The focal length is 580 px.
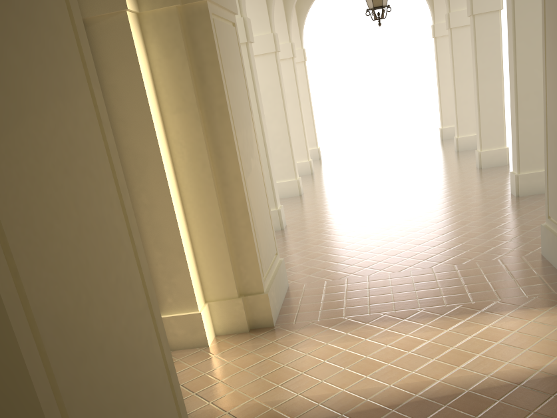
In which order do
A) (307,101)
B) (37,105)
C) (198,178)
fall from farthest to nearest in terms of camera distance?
(307,101)
(198,178)
(37,105)

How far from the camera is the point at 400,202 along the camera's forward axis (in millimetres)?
12675

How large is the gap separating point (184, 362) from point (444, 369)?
2.85 meters

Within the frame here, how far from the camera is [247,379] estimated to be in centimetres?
562

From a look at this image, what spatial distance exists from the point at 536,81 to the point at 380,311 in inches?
252

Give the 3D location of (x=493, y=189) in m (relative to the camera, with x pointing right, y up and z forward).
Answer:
(4.53, 0.41, 12.35)

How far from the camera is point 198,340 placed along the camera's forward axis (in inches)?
261

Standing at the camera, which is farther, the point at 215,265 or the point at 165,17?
the point at 215,265

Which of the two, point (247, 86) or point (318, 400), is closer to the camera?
point (318, 400)

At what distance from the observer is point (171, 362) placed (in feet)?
12.2

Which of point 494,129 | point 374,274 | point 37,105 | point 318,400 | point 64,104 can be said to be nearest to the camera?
point 37,105

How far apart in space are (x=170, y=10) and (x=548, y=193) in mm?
4964

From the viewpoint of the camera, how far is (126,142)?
249 inches

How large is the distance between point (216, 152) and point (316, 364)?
2.58 m

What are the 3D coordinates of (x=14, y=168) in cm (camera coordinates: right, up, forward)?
(-108, 16, 249)

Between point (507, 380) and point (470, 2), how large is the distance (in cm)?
1171

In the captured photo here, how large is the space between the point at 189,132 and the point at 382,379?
10.9ft

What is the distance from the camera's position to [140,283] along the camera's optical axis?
11.4ft

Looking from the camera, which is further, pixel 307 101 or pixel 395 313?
pixel 307 101

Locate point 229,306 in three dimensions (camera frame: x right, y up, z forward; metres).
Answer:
(-0.59, -1.15, 6.84)

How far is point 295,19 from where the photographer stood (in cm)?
2222

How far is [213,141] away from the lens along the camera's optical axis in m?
6.60

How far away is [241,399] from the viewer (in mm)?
5236
